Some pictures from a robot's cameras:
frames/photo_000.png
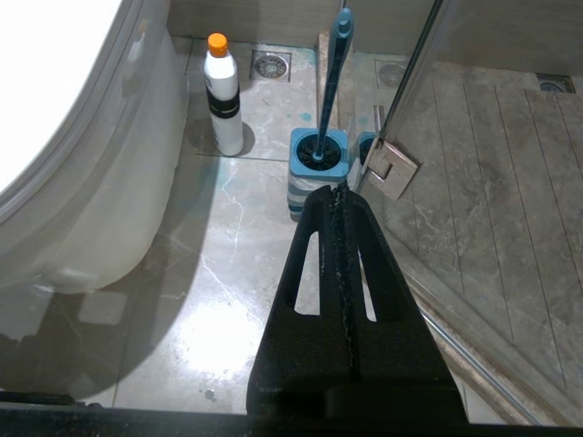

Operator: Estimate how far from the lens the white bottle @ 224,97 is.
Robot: 646 mm
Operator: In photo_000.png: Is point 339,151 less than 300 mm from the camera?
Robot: Nope
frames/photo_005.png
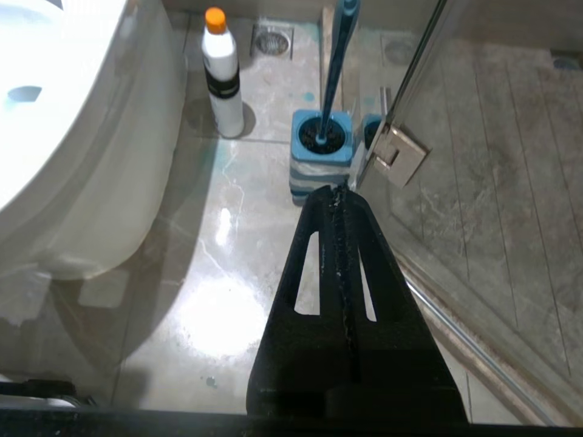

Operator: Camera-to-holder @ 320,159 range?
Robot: 587 mm
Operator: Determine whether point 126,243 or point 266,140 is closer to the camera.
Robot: Point 126,243
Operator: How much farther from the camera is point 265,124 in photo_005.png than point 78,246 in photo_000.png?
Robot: 290 mm
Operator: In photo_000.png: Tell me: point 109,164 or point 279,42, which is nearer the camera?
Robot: Point 109,164
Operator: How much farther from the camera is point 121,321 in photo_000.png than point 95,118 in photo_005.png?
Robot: 271 mm
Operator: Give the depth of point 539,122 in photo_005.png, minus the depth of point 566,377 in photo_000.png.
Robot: -251 mm
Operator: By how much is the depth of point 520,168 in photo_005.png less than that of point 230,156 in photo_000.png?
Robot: 421 mm
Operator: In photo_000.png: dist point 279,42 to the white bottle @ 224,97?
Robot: 342 mm
